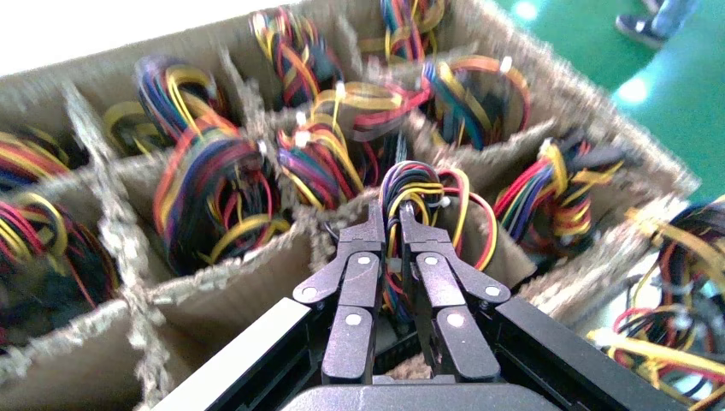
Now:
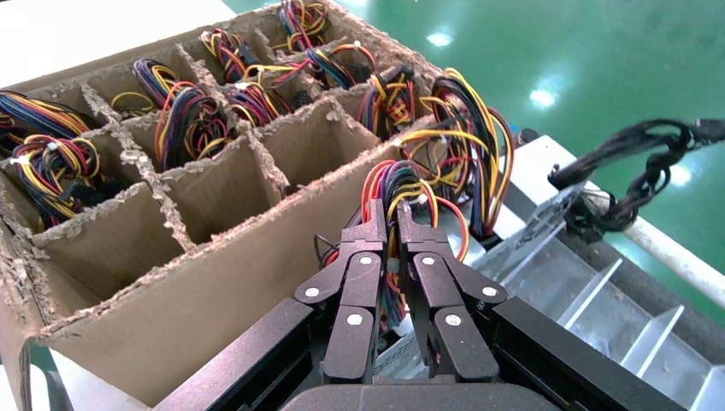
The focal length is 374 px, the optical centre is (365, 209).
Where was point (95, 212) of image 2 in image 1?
[29, 359]
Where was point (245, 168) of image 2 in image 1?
[299, 270]
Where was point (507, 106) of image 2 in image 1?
hidden
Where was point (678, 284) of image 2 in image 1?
out of view
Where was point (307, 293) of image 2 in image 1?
on the gripper
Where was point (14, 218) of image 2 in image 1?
out of view
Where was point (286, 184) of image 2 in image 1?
hidden
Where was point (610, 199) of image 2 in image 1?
out of view
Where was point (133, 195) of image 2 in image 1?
[99, 333]
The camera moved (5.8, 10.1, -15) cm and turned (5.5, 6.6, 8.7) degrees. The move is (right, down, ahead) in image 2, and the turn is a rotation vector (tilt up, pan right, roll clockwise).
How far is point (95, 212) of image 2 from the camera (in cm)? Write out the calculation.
Same point in image 1: (29, 359)
Lens distortion: small
Corrected for the turn = (29, 359) rotated by (-5.5, -6.6, -8.7) degrees = (-45, 487)
Parallax in y = 487 - 212 = 275 px
Pixels from centre = 487 - 209 = 278 px
Depth = (focal length * move down - pixels from centre * move ahead) / parallax = (374 * 10.1 - 278 * (-15)) / 275 = (3777.4 - (-4170)) / 275 = 7947.4 / 275 = 28.9 cm
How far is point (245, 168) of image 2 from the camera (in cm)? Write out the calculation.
Same point in image 1: (299, 270)
Lens distortion: small
Corrected for the turn = (299, 270) rotated by (-5.5, -6.6, -8.7) degrees = (265, 323)
Parallax in y = 323 - 168 = 155 px
Pixels from centre = 323 - 209 = 114 px
Depth = (focal length * move down - pixels from centre * move ahead) / parallax = (374 * 10.1 - 114 * (-15)) / 155 = (3777.4 - (-1710)) / 155 = 5487.4 / 155 = 35.4 cm
